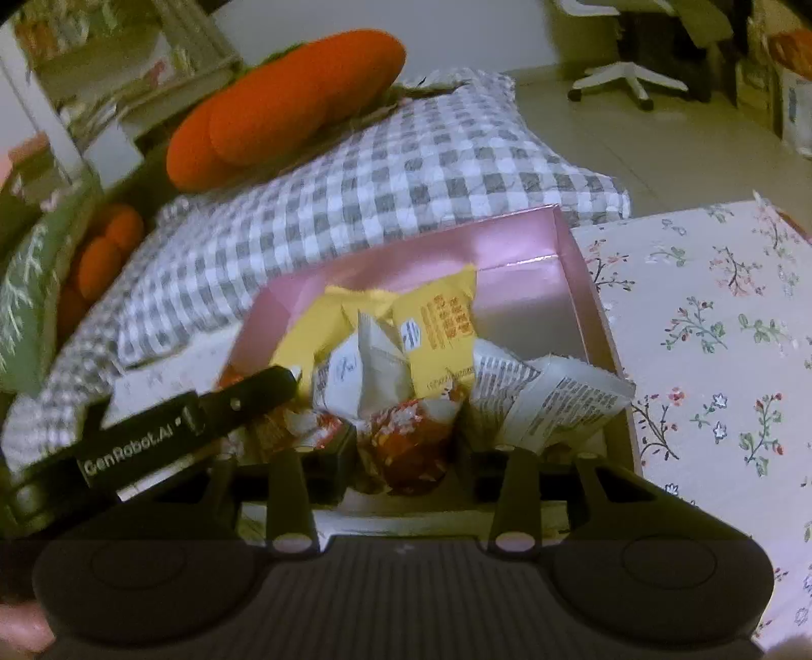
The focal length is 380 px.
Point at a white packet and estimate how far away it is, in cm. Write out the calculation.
Position in the image: (365, 376)
Edges: (337, 415), (394, 343)
Apparent span = √((394 - 337)² + (415 - 343)²) = 92 px
True span ≈ 4.6 cm
Depth = focal length × true span / apparent span = 380 × 4.6 / 92 = 19.0 cm
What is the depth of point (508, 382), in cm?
15.3
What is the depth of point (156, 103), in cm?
94.5
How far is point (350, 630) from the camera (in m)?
0.037
